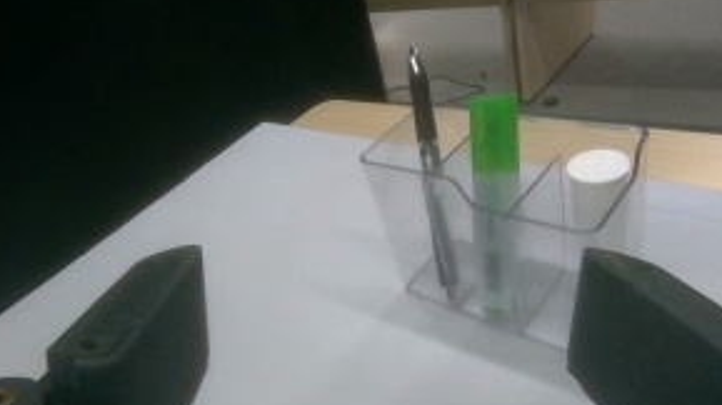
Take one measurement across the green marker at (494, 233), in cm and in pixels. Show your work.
True span: about 12.0 cm
Edge pixels: (494, 96), (494, 318)
Span in the image = 318 - 96 = 222 px
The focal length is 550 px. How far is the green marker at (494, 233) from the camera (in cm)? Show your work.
Distance = focal length * true span / span in the image = 550 * 12.0 / 222 = 29.7 cm
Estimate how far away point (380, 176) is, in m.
0.290
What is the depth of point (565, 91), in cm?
179.2
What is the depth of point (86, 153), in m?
1.050
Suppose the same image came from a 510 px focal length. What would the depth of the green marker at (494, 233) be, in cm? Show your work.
Distance = focal length * true span / span in the image = 510 * 12.0 / 222 = 27.6 cm
